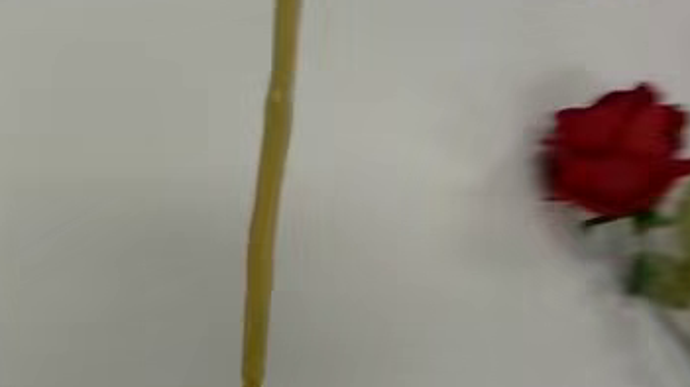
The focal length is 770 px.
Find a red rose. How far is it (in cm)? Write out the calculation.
Pixel: (618, 154)
Edges: (601, 98), (642, 211)
Size in the image = √((642 − 601)² + (211 − 98)²) = 120 px
True size ≈ 6.4 cm
Depth = focal length × true size / size in the image = 770 × 6.4 / 120 = 41.1 cm
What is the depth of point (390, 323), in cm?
39.6
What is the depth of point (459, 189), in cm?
43.3
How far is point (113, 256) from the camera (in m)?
0.361
